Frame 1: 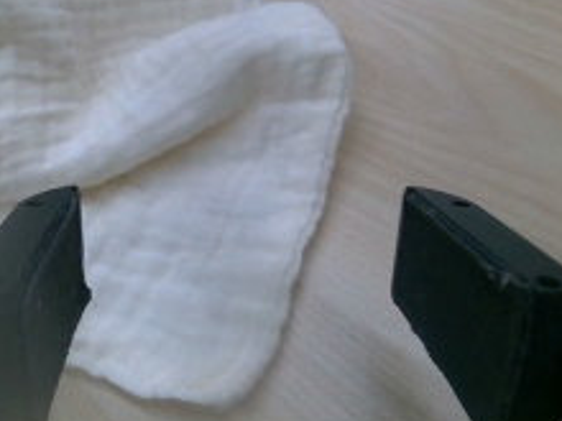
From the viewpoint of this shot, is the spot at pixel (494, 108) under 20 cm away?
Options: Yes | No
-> Yes
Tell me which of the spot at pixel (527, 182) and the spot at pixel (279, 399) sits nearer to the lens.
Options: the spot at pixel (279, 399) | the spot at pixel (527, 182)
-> the spot at pixel (279, 399)
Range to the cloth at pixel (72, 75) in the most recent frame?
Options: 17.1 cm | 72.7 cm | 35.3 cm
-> 17.1 cm
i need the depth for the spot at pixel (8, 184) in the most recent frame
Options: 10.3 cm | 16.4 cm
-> 16.4 cm
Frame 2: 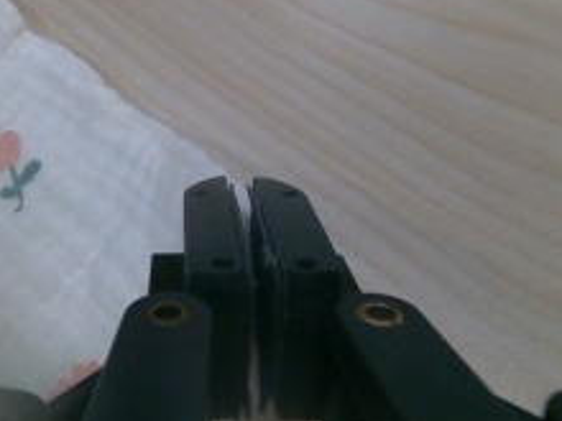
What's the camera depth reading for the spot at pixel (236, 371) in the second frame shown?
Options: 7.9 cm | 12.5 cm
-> 7.9 cm
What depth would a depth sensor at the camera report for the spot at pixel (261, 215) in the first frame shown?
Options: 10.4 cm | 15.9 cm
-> 15.9 cm
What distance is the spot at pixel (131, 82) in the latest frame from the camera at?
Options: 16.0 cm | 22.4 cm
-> 16.0 cm
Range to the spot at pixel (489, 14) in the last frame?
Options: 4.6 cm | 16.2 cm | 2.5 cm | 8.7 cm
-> 16.2 cm
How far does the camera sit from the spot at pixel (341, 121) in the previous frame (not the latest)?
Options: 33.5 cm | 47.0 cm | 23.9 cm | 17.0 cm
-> 17.0 cm
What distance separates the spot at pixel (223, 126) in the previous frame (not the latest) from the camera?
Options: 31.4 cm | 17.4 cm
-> 17.4 cm
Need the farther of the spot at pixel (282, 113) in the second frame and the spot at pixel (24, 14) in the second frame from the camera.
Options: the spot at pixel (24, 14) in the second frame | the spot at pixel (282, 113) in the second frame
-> the spot at pixel (24, 14) in the second frame
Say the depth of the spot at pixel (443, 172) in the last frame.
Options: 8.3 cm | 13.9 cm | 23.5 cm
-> 13.9 cm
